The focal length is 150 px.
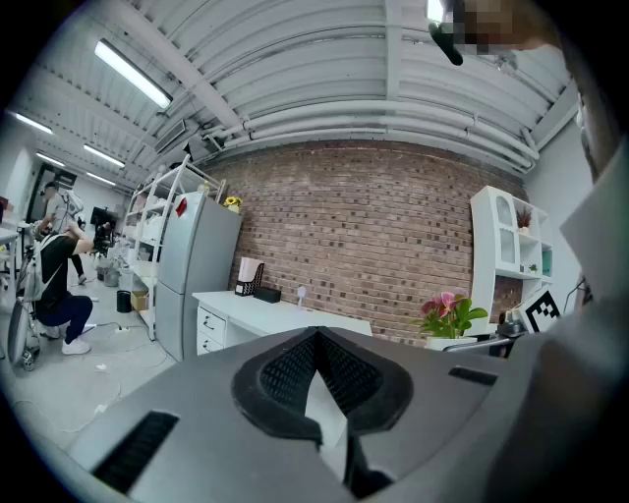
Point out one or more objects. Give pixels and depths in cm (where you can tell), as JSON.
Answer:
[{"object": "flowers", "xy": [448, 315]}, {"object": "table", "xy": [284, 315], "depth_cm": 95.9}]

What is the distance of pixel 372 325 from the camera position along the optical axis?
1.094 meters

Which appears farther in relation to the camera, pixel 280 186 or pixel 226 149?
pixel 226 149

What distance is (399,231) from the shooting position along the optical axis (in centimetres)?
116.7

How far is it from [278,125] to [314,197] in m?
1.076

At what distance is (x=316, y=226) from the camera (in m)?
1.370

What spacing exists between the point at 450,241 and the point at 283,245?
1552mm

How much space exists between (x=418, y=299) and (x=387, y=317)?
0.296 metres

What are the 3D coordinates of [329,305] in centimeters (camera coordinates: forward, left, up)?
(121.7, -13.2, -46.5)

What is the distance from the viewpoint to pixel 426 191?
1153 mm

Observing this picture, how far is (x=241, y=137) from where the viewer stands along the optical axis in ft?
5.188

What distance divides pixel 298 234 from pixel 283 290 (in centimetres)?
55.1

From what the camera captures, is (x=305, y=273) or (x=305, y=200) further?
(x=305, y=200)

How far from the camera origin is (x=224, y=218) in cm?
130.1

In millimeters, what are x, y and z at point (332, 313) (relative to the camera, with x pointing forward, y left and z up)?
(1194, -156, -537)

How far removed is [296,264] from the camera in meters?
1.358

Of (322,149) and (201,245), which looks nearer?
(201,245)

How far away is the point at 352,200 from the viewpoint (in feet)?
4.339
